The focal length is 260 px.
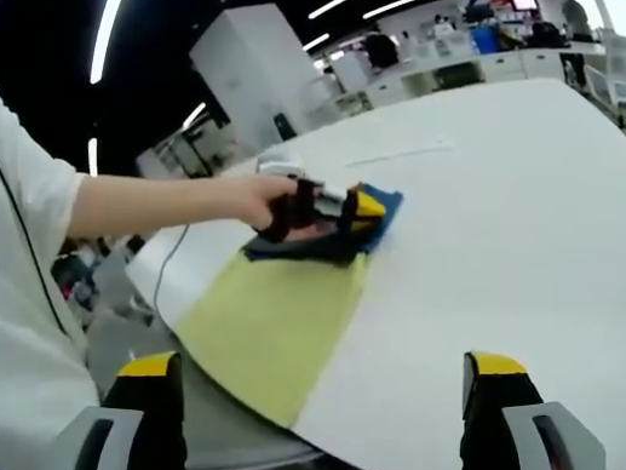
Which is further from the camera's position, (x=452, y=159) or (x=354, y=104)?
(x=354, y=104)

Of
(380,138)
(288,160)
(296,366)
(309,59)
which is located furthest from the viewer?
(309,59)

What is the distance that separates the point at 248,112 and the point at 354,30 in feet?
13.003

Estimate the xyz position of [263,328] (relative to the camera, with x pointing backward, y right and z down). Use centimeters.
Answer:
(-34.4, -7.1, 13.3)

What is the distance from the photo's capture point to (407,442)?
0.477ft

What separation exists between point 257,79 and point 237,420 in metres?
3.315

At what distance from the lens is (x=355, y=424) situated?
0.594ft

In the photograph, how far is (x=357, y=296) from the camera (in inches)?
11.96

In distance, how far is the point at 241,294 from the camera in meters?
0.441

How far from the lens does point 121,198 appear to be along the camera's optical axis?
8.97 inches

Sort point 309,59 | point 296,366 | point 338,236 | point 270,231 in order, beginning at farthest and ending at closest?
1. point 309,59
2. point 338,236
3. point 270,231
4. point 296,366

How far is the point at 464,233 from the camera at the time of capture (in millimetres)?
288

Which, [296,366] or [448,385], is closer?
[448,385]

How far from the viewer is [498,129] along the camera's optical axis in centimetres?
43.2

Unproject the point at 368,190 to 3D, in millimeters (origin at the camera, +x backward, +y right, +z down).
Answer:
(-486, 107, -86)

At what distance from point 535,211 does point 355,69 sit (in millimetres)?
2573

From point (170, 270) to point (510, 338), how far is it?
93.4 centimetres

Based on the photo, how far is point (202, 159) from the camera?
5.224 meters

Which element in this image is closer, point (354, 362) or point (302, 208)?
point (354, 362)

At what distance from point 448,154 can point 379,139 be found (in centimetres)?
29.5

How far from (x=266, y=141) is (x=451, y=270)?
11.091 ft

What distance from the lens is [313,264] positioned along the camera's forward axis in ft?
1.318

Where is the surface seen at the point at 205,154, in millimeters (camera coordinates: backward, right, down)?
(-5164, -2390, -1795)
